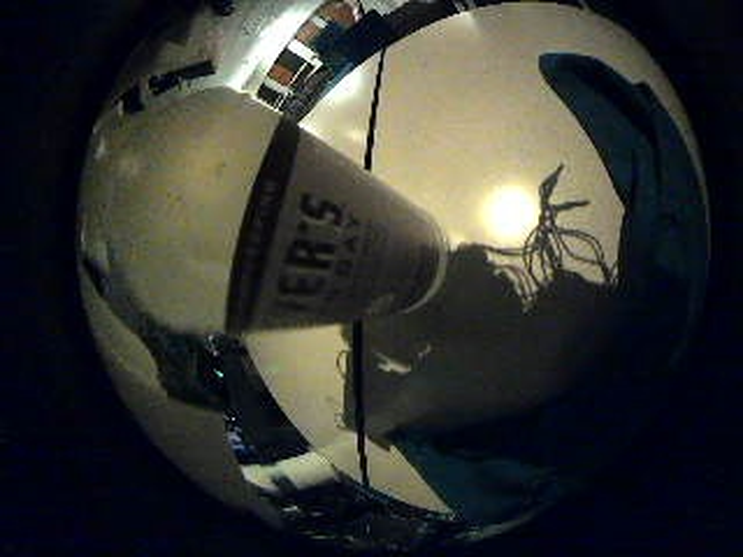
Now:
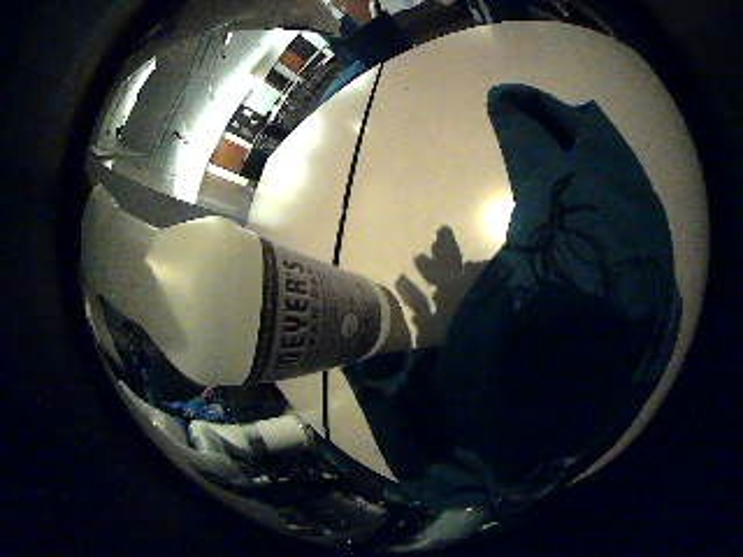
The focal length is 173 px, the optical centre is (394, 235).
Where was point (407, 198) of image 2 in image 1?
[466, 195]
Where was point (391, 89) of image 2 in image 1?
[401, 69]
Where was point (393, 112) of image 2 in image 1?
[412, 90]
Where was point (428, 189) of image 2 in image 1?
[499, 179]
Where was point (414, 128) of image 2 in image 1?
[450, 103]
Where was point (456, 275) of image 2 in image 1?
[564, 307]
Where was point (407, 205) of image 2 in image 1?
[469, 205]
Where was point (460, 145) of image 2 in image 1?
[527, 118]
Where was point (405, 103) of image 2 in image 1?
[426, 79]
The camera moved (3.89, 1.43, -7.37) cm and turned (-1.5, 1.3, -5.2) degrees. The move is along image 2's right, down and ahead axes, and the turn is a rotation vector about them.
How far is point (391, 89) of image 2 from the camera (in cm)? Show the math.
Match in image 1: (401, 69)
Lens distortion: too large to triangulate
Estimated depth ≈ 28.4 cm
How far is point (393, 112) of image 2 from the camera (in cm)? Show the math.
Match in image 1: (412, 90)
Lens distortion: too large to triangulate
Estimated depth ≈ 25.5 cm
